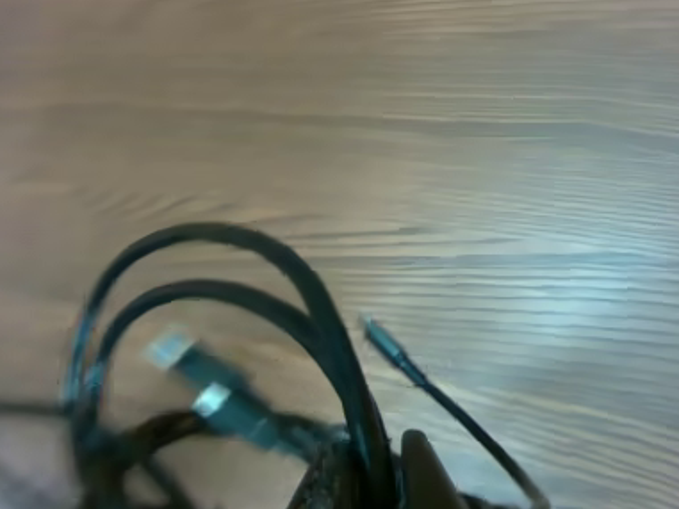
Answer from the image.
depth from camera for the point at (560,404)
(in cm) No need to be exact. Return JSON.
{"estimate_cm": 42}
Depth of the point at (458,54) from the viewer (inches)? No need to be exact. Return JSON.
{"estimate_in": 20}
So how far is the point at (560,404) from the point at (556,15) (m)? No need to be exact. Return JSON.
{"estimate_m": 0.32}
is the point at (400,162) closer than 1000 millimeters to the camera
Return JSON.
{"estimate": true}
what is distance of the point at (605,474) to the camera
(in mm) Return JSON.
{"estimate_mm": 404}
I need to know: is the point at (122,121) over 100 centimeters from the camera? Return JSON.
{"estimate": false}
